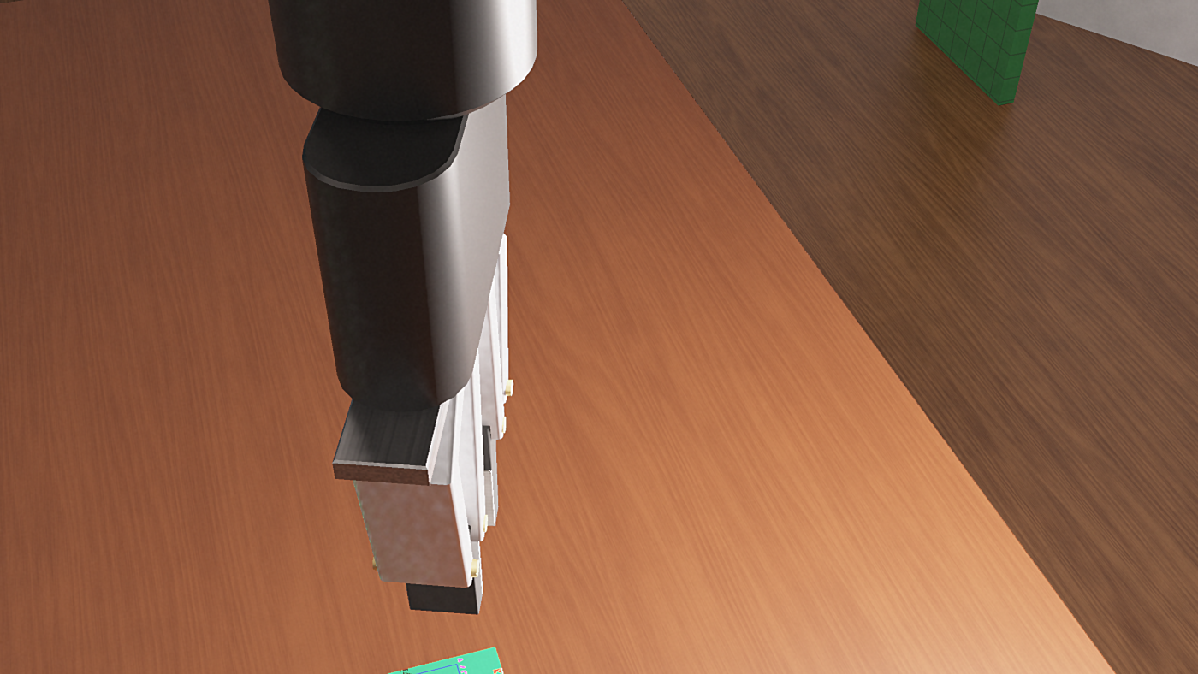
How far is the spot at (32,144) away from the spot at (355,399) in mm? A rough figure will do.
1022 mm

Is the spot at (476,555) further away from the camera than the spot at (32,144)?
no

From where this photo was taken, how far away is the spot at (74,133) in mm? A rough figure will do.
1215 mm

Given the spot at (355,399) and the spot at (511,523), return the one farther from the camera.
the spot at (511,523)

